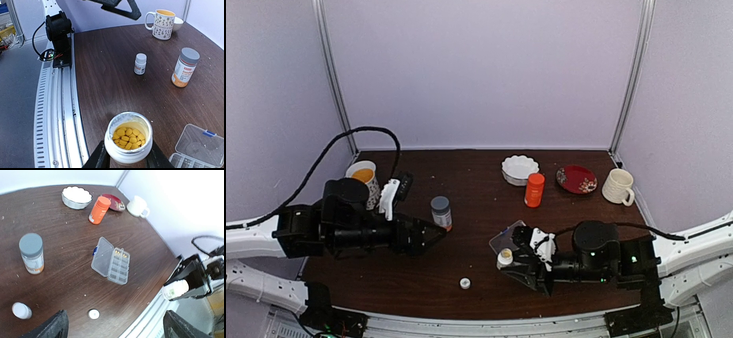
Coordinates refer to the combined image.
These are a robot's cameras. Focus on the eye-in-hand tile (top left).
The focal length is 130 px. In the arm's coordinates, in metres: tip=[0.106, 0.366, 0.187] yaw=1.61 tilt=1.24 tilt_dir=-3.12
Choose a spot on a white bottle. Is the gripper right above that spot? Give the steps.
White bottle: pixel (128, 140)
Going straight down, the gripper lands at: (127, 145)
Gap right in the image ≈ 0.000 m
Gap up in the image ≈ -0.007 m (measured parallel to the ground, though from here the point appears above the landing spot)
Image right, in the arm's axes = (cos(yaw), sin(yaw)) = (cos(1.61), sin(1.61)) = (-0.039, 0.999)
Image up, in the arm's axes = (-sin(yaw), cos(yaw)) = (-0.999, -0.039)
Move = gap right · image right + gap up · image up = 0.000 · (-0.039, 0.999) + (-0.007) · (-0.999, -0.039) = (0.007, 0.000) m
New position = tip + move = (0.106, 0.366) + (0.007, 0.000) = (0.113, 0.366) m
Length of the move = √(0.007² + 0.000²) = 0.007 m
Lined up (within 0.02 m)? 0.007 < 0.02, so yes
